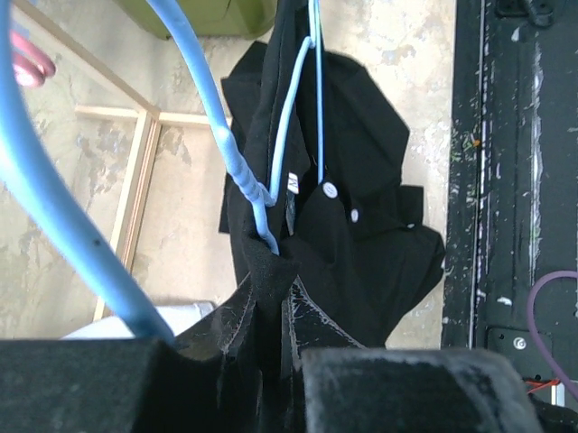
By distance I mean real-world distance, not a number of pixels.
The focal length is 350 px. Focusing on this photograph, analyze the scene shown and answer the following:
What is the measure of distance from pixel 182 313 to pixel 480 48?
537 mm

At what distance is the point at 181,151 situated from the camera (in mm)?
524

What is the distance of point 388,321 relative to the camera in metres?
0.418

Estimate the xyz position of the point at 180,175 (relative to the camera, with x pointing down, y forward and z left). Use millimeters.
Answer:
(-65, 519, 168)

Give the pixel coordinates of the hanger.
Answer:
(289, 108)

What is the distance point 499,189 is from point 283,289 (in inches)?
16.87

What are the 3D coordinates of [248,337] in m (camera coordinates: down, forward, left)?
(0.028, 0.082, 0.010)

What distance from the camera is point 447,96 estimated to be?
0.475 meters

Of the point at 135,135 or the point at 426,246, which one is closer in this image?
the point at 426,246

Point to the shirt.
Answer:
[361,180]

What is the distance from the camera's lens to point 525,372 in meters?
0.405

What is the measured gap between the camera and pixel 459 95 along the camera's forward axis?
473 mm

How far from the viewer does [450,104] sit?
1.553ft

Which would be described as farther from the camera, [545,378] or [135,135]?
[135,135]

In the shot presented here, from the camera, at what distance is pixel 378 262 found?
416 mm

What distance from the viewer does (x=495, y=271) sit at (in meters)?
0.431

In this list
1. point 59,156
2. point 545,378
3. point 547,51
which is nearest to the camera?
point 545,378

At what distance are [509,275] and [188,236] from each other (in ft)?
1.395

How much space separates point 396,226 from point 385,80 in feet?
0.705
